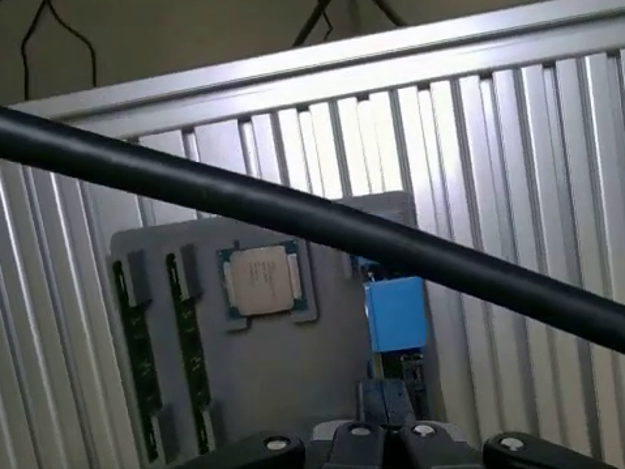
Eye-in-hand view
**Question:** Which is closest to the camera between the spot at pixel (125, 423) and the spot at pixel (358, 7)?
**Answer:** The spot at pixel (125, 423)

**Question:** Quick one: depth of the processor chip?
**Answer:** Roughly 329 millimeters

